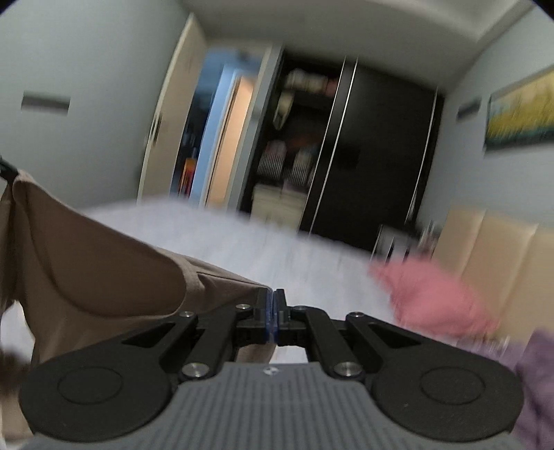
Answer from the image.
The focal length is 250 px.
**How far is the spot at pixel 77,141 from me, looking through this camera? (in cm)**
around 142.8 cm

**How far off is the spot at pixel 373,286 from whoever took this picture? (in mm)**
around 1143 mm

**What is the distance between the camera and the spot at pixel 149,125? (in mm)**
around 2076 mm

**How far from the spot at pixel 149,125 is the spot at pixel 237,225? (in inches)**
around 57.9 in

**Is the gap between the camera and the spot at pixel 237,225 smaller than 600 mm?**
no

